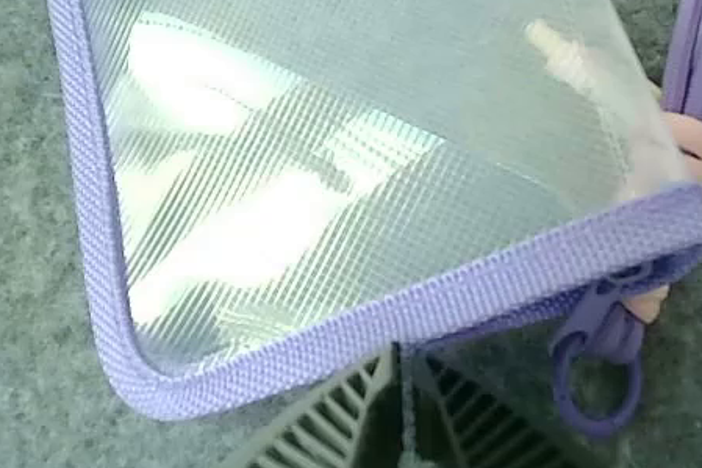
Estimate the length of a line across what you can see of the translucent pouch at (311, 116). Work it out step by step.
Actual span ~ 13.7 cm
Opposite edges: (71, 151), (640, 70)
Span in the image = sqrt((640 - 71)**2 + (151 - 70)**2) = 575 px
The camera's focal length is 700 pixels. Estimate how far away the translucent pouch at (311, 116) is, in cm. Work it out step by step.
Depth = focal length * actual span / span in the image = 700 * 13.7 / 575 = 16.7 cm
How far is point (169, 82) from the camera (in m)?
0.178
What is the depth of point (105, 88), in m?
0.180
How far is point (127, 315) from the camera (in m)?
0.158
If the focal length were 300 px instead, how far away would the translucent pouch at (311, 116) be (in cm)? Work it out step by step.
Depth = focal length * actual span / span in the image = 300 * 13.7 / 575 = 7.1 cm
